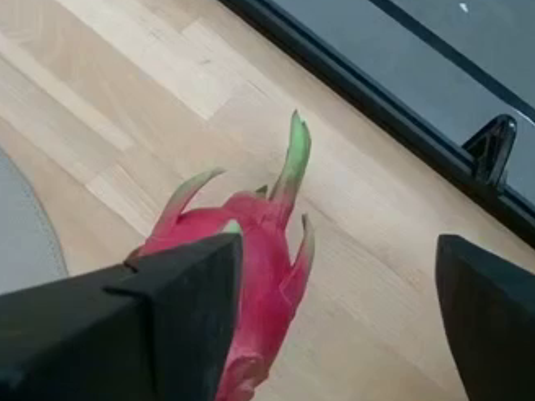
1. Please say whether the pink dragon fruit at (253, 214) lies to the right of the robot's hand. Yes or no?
no
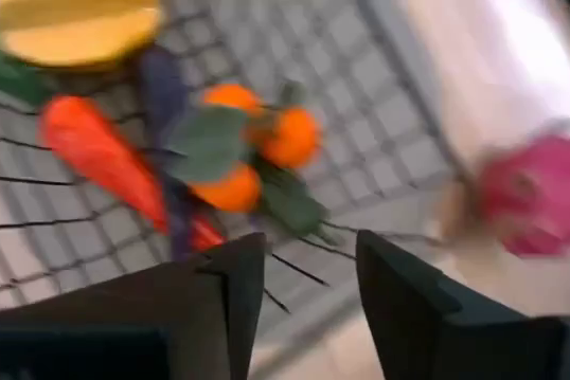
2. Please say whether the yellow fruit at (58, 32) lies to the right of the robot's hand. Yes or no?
no
